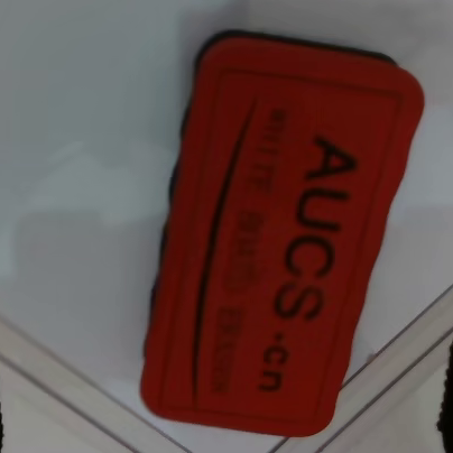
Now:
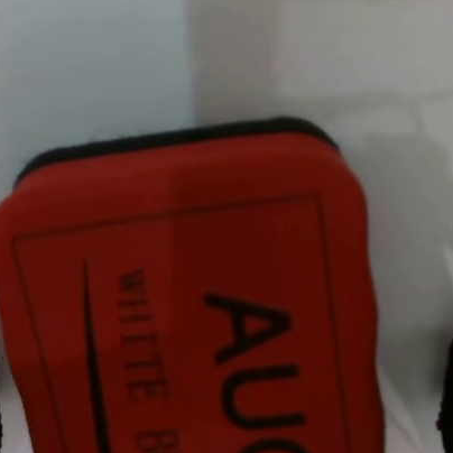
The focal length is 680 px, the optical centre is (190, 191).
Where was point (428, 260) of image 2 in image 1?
[443, 177]
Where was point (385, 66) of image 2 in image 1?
out of view
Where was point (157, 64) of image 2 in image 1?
[332, 7]
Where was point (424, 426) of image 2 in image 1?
[402, 282]
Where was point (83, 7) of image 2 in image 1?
out of view
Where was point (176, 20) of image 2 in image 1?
out of view
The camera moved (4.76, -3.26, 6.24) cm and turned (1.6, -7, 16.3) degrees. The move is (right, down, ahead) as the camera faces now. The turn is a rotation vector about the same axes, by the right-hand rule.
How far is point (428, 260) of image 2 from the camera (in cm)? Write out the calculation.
Same point in image 1: (443, 177)
Lens distortion: small
Corrected for the turn = (443, 177) rotated by (-1.6, 7, -16.3) degrees = (528, 109)
Disparity in y = 109 - 260 = -151 px
Pixels from centre = 109 - 191 = -82 px
Depth = (focal length * move down - pixels from centre * move ahead) / disparity = (680 * (-3.26) - (-82) * 6.24) / (-151) = (-2216.8 - (-511.68)) / (-151) = -1705.12 / (-151) = 11.3 cm
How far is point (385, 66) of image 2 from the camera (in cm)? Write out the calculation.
Same point in image 1: out of view, so can't triangulate
Depth by eye ~ 10.4 cm
